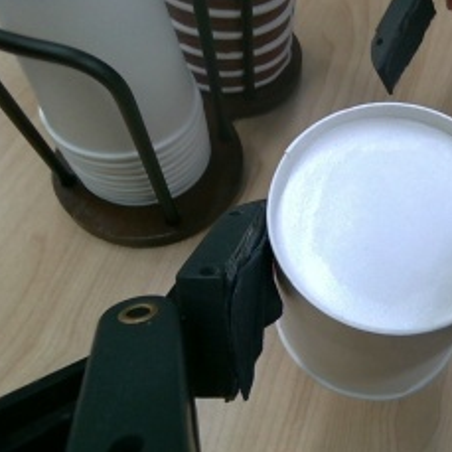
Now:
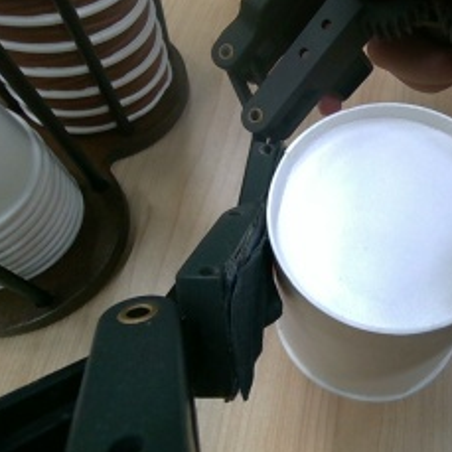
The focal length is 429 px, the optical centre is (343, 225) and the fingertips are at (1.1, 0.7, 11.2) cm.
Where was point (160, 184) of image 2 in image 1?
[270, 145]
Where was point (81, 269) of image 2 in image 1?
[205, 202]
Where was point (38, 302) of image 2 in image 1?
[169, 221]
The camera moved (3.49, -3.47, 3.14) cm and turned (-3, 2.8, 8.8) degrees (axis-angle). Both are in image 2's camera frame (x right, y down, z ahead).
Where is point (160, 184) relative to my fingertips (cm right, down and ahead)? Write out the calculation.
Same point in image 1: (270, 145)
Lens distortion: small
With the camera's turn undone = (270, 145) rotated by (3, -2.8, -8.8) degrees = (234, 135)
Parallax in x = 234 - 160 = 74 px
Pixels from centre = 234 - 343 = -109 px
Depth = (focal length · move right - pixels from centre · move ahead) / parallax = (429 · 3.49 - (-109) · 3.14) / 74 = (1497.21 - (-342.26)) / 74 = 1839.47 / 74 = 24.9 cm
Right of the camera = (x - centre x) · depth / focal length = (160 - 343) · 24.9 / 429 = -10.6 cm
Down from the camera = (y - centre y) · depth / focal length = (184 - 225) · 24.9 / 429 = -2.4 cm
Offset = (right, down, depth) - fingertips = (-10.6, -2.4, 24.9) - (1.1, 0.7, 11.2) = (-11.7, -3.1, 13.7) cm
Is that point where the fingertips would close? no
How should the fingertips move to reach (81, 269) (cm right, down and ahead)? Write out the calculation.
Same point in image 1: (205, 202)
Lens distortion: small
With the camera's turn undone = (205, 202) rotated by (3, -2.8, -8.8) degrees = (177, 202)
Parallax in x = 177 - 81 = 96 px
Pixels from centre = 177 - 343 = -166 px
Depth = (focal length · move right - pixels from centre · move ahead) / parallax = (429 · 3.49 - (-166) · 3.14) / 96 = (1497.21 - (-521.24)) / 96 = 2018.45 / 96 = 21.0 cm
Right of the camera = (x - centre x) · depth / focal length = (81 - 343) · 21.0 / 429 = -12.8 cm
Down from the camera = (y - centre y) · depth / focal length = (269 - 225) · 21.0 / 429 = 2.2 cm
Offset = (right, down, depth) - fingertips = (-12.8, 2.2, 21.0) - (1.1, 0.7, 11.2) = (-13.9, 1.5, 9.8) cm
Is that point where the fingertips would close? no
